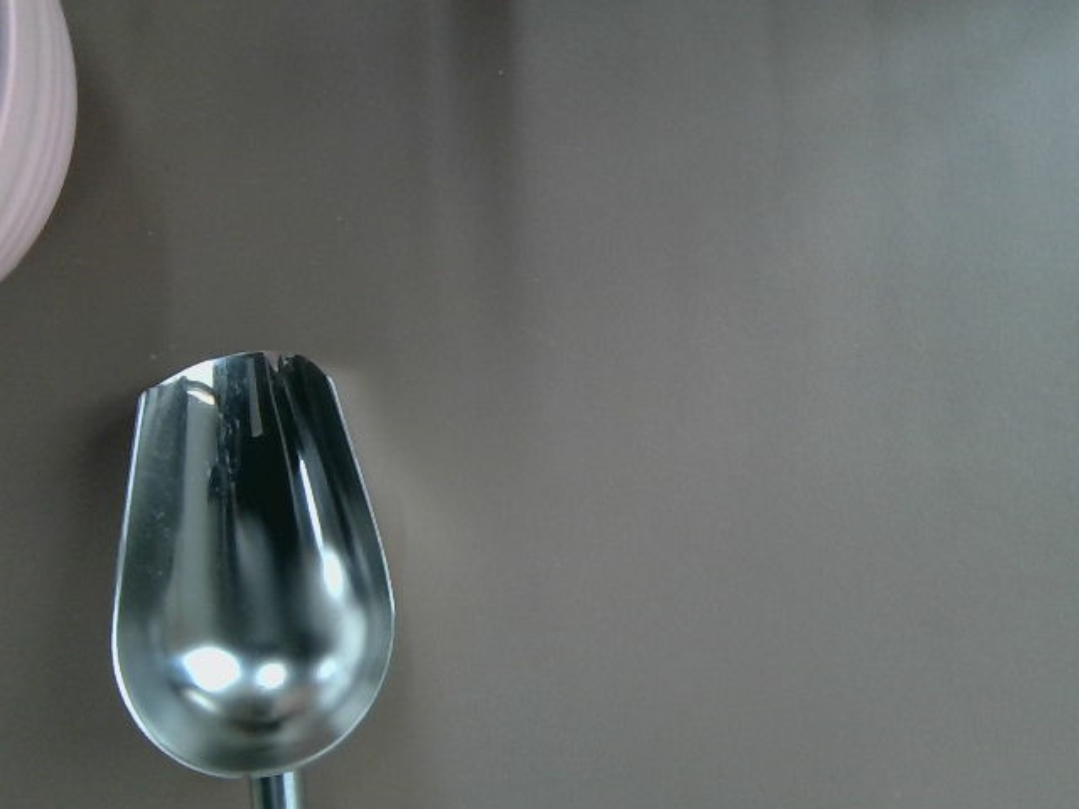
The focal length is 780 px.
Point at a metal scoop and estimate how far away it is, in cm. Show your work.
Pixel: (253, 614)
Opposite edges: (118, 581), (388, 581)
Size in the image = 388 - 118 = 270 px
True size ≈ 9.3 cm
Depth = focal length × true size / size in the image = 780 × 9.3 / 270 = 26.9 cm
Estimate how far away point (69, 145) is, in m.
0.250
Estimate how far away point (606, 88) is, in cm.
30.0
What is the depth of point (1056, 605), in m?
0.321
